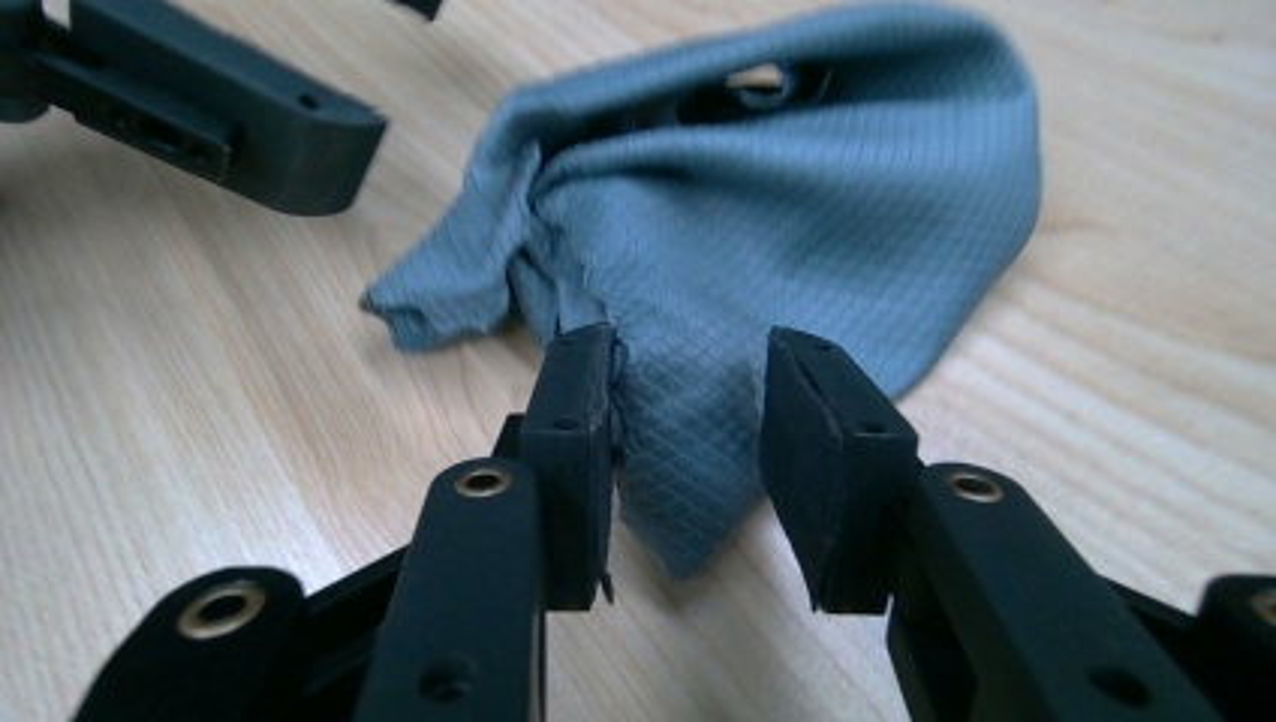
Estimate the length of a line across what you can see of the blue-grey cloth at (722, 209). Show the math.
Real size ≈ 9.3 cm
Opposite edges: (566, 79), (922, 375)
Size in the image = √((922 - 566)² + (375 - 79)²) = 463 px
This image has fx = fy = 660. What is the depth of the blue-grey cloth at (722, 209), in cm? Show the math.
Depth = focal length × real size / size in the image = 660 × 9.3 / 463 = 13.3 cm
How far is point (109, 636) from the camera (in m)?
0.115
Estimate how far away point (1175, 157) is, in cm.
16.6
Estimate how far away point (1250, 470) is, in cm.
12.0
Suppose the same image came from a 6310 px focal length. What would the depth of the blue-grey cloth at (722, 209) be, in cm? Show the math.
Depth = focal length × real size / size in the image = 6310 × 9.3 / 463 = 126.7 cm
